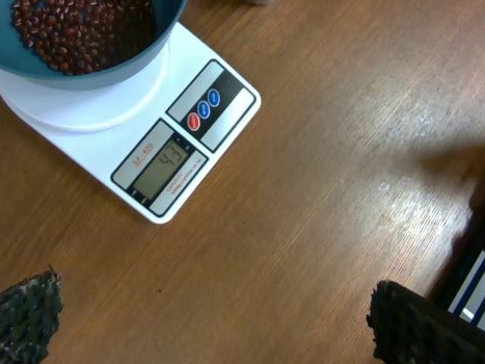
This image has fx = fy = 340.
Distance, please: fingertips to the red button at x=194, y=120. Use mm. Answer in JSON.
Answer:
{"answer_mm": 222}
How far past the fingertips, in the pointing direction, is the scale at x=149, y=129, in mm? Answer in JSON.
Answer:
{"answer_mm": 208}
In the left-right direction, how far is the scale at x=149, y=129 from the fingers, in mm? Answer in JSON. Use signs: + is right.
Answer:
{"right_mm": -62}
